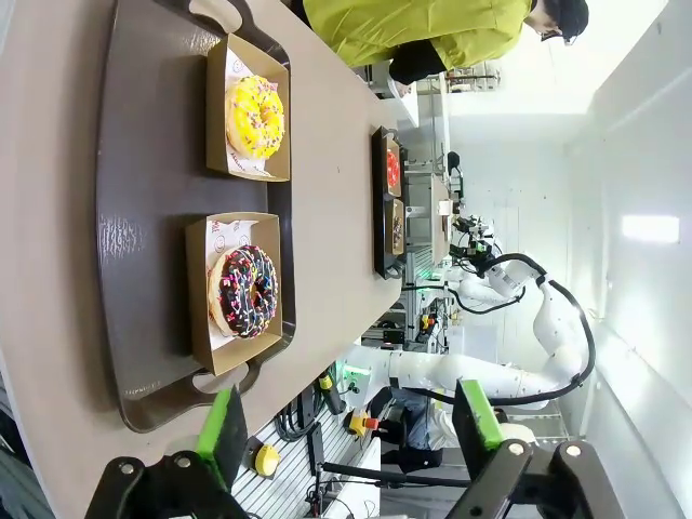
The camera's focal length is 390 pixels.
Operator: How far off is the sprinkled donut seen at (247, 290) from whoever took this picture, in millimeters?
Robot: 369 mm
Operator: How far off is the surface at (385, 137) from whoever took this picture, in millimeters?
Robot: 927 mm
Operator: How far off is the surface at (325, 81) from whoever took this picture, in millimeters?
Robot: 650 mm
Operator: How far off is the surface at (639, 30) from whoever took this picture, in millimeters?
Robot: 2122 mm
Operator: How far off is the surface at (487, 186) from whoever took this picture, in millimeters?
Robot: 4644 mm
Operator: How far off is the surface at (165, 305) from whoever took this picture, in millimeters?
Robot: 315 mm
